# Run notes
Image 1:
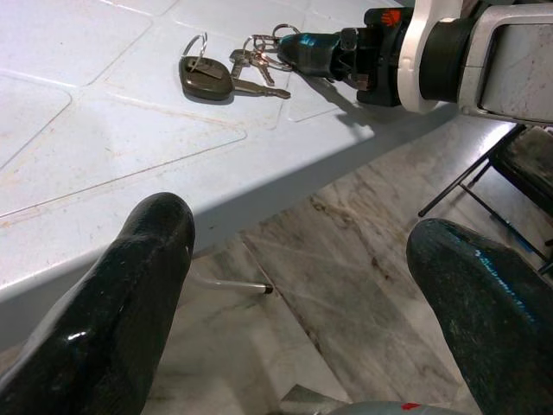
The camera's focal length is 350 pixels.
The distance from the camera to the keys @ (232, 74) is 23.8 cm.
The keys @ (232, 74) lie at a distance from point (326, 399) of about 83.3 cm.
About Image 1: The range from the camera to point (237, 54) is 25.7 cm.
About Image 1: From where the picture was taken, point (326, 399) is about 84.6 cm away.
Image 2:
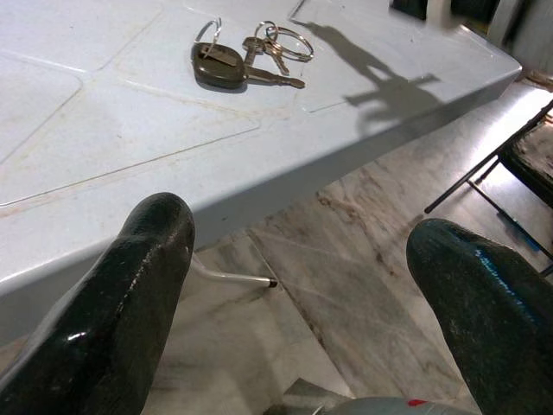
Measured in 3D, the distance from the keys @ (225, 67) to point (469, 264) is 19.0 cm.
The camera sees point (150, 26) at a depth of 23.9 cm.
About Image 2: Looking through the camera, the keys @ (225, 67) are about 21.9 cm away.
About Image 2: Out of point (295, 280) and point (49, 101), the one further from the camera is point (295, 280).
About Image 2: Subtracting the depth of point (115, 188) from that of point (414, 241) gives -4.7 cm.
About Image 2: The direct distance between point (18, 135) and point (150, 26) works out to 12.9 cm.
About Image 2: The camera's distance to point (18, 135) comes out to 15.2 cm.
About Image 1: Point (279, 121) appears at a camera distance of 22.4 cm.
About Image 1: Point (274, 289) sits 95.5 cm from the camera.
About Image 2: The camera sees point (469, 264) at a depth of 7.7 cm.
